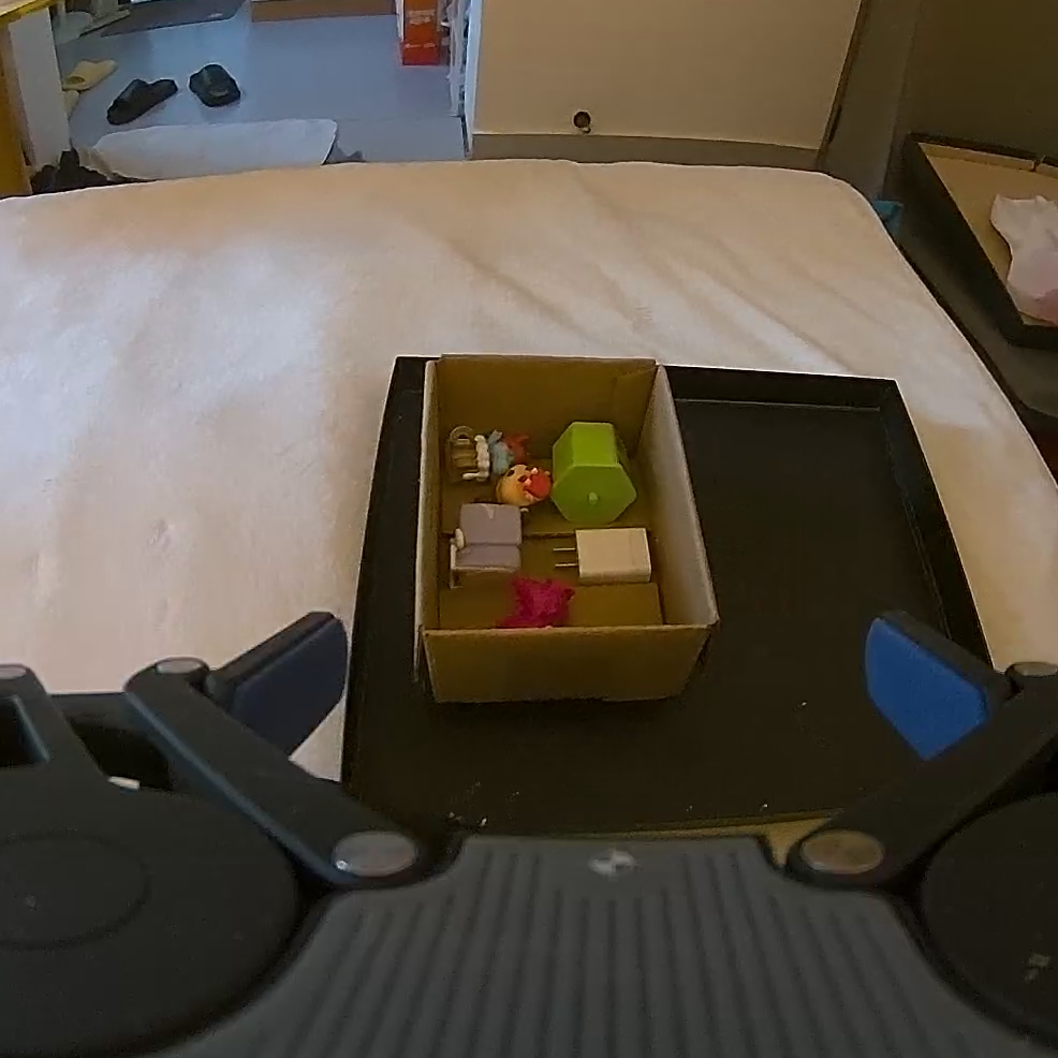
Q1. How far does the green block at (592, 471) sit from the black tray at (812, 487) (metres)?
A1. about 0.176 m

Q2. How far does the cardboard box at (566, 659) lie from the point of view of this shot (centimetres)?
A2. about 37.1 cm

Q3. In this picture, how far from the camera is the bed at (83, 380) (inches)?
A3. about 21.3 in

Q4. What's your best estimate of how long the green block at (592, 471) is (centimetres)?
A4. about 6.7 cm

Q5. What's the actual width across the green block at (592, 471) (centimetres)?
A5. about 4.6 cm

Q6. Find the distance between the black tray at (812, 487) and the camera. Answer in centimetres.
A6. about 55.5 cm

